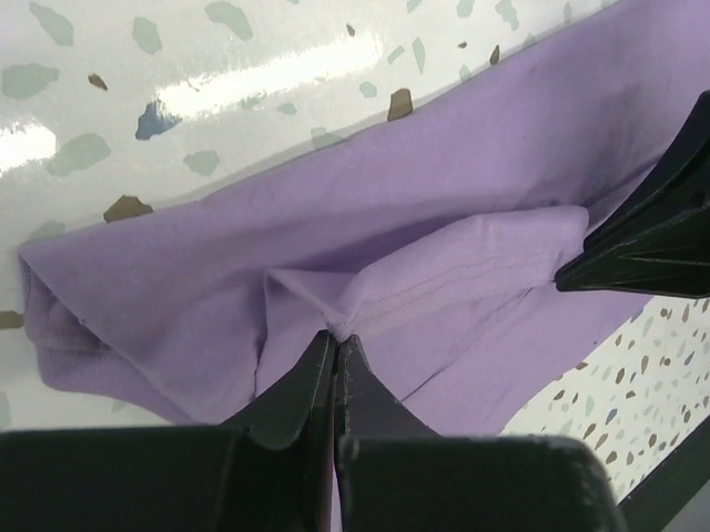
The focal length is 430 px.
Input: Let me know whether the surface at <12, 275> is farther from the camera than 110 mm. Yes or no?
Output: yes
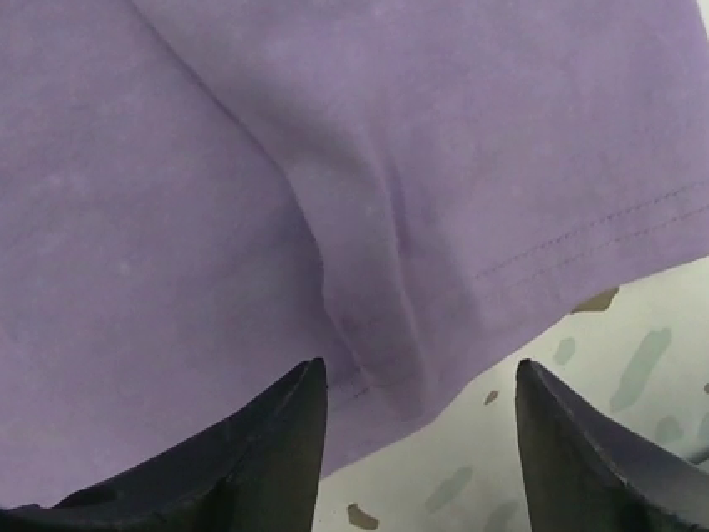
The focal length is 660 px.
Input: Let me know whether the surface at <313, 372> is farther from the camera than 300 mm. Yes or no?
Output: no
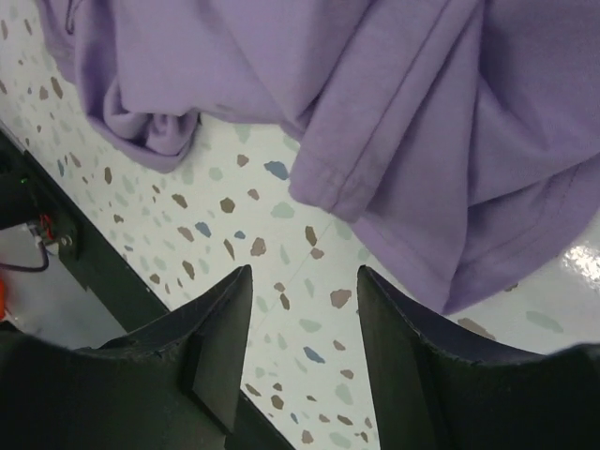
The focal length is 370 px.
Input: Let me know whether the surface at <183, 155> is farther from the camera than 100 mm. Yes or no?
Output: yes
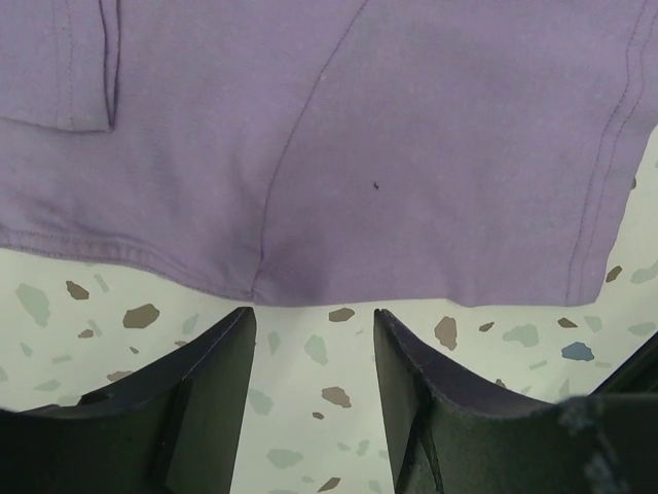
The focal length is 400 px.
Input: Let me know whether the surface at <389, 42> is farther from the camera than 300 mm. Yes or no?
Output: no
